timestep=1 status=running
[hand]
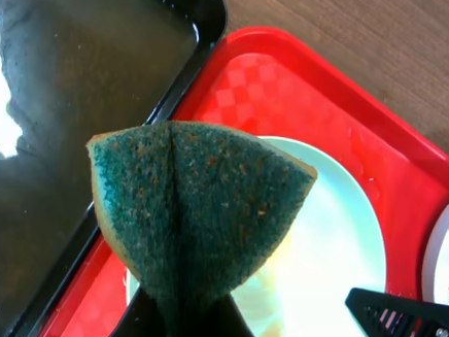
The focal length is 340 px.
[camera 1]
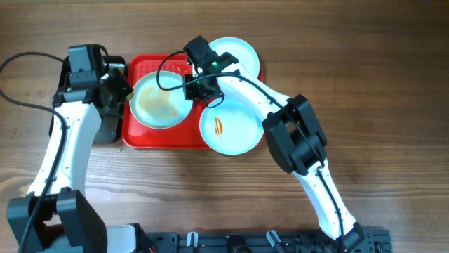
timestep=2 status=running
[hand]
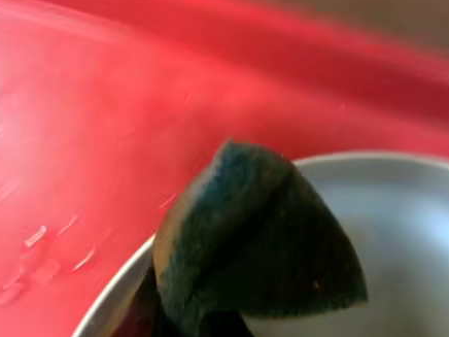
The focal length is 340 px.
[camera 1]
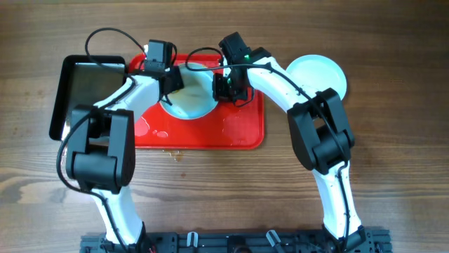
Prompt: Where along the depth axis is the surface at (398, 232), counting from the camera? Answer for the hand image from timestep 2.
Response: about 11.6 cm

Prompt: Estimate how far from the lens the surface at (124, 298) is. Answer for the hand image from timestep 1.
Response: about 21.4 cm

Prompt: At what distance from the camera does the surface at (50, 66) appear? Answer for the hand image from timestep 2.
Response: about 9.6 cm

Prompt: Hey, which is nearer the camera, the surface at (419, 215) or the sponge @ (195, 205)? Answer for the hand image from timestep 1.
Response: the sponge @ (195, 205)

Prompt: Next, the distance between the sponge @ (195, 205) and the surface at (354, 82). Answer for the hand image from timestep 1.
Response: about 25.0 cm

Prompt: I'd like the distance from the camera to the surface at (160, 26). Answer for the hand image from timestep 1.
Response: about 22.5 cm

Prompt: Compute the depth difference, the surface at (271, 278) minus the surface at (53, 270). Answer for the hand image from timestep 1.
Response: about 5.2 cm

